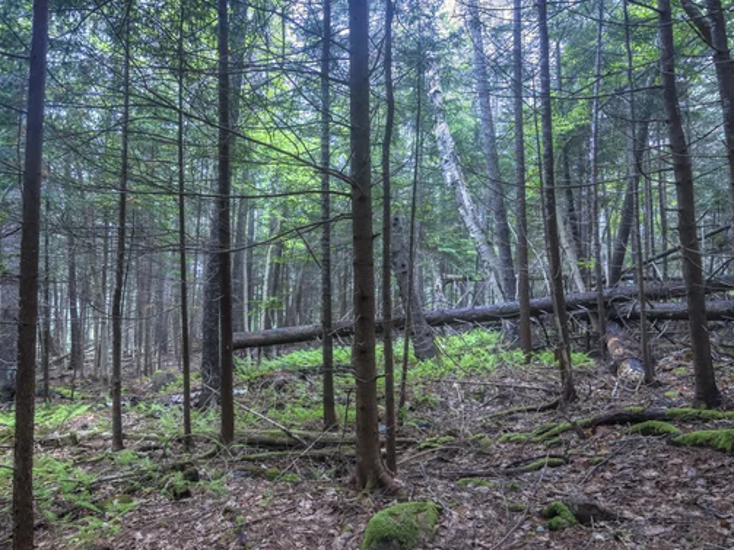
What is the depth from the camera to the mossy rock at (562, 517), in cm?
408.2
